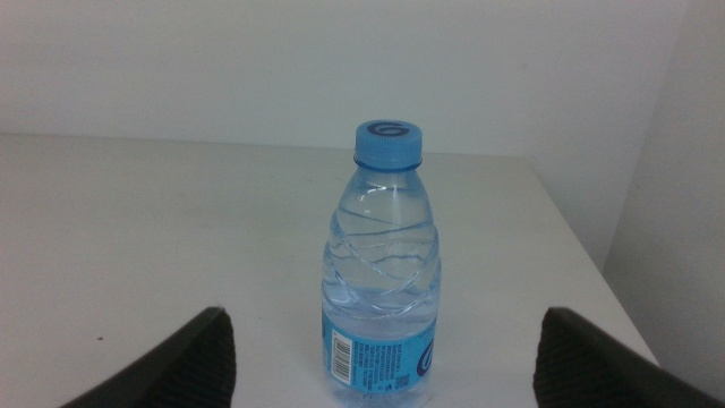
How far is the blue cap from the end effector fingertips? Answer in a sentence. The Euclidean distance from the gripper fingertips to the blue cap is 12.5 cm.
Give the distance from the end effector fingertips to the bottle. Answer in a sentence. The gap between the jaw tips and the bottle is about 12.2 cm.
